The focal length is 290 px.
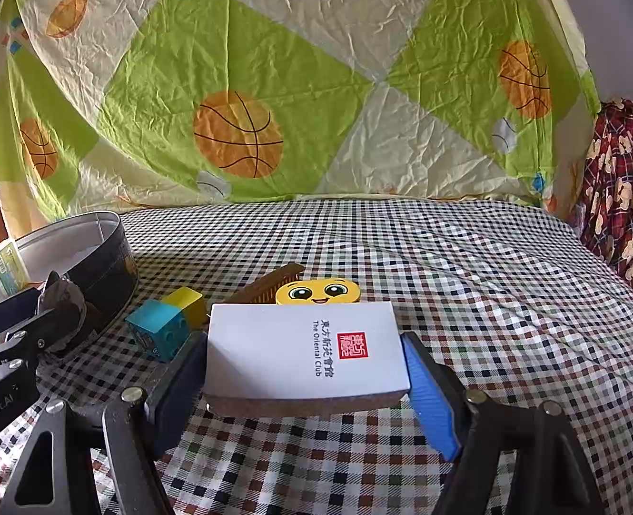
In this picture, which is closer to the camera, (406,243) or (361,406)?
(361,406)

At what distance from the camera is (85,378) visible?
155 mm

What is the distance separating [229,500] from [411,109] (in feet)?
1.723

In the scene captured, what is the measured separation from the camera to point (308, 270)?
30.3cm

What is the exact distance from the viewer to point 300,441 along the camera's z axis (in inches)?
5.30

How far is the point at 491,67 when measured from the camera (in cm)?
37.3

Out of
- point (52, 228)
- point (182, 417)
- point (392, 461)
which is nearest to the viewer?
point (182, 417)

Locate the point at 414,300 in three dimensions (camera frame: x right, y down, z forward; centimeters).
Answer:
(8.8, 3.8, 24.9)

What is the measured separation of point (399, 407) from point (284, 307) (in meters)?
0.100

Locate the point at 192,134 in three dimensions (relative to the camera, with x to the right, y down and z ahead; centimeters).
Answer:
(-21.0, -21.2, 44.0)

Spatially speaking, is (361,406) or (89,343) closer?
(361,406)

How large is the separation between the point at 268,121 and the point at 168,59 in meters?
0.220

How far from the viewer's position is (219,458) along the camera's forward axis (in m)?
0.122

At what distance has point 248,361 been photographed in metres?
0.099

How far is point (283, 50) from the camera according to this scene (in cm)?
37.9

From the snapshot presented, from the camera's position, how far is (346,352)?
103 mm

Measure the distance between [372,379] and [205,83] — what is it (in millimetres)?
490

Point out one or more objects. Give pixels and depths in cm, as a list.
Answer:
- white box [306, 348]: 10.4 cm
- brown comb [266, 287]: 23.3 cm
- yellow smiley block [318, 292]: 21.1 cm
